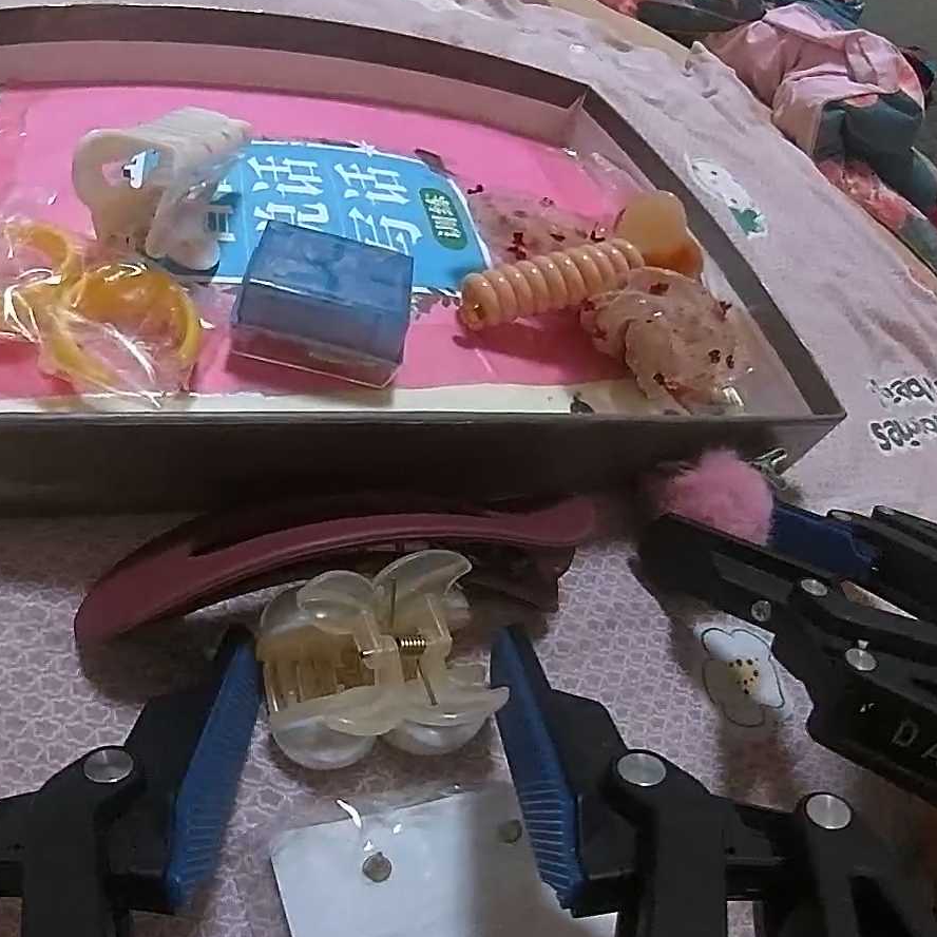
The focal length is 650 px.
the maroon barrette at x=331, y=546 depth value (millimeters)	109
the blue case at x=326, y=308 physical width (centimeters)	4
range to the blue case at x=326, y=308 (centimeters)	15
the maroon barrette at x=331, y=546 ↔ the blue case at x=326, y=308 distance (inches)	3
